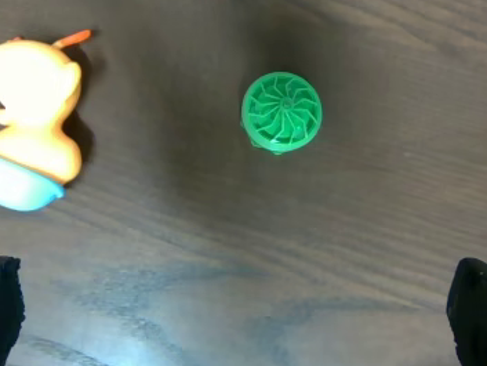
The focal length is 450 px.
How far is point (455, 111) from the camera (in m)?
0.32
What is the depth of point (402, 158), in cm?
31.1
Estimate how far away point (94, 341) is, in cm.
26.9
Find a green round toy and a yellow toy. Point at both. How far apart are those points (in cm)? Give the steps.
Green round toy: pixel (283, 113), depth ≈ 28.3 cm
Yellow toy: pixel (28, 162), depth ≈ 25.0 cm
Gap in the image plane ≈ 14.9 cm
Depth gap = 28.3 - 25.0 = 3.3 cm
Total distance = √(gap in the image plane² + depth gap²) = √(14.9² + 3.3²) = 15.3 cm
